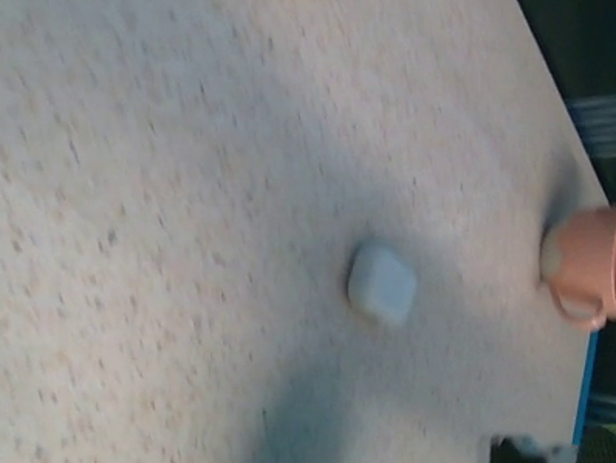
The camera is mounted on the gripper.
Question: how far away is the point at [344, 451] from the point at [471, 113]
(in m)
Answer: 0.298 m.

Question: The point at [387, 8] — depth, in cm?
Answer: 41.5 cm.

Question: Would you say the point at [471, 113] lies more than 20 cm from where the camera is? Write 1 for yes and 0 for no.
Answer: 1

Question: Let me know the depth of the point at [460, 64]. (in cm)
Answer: 50.2 cm.

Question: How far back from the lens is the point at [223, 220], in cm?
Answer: 30.2 cm.

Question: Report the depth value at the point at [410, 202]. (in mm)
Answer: 445 mm.

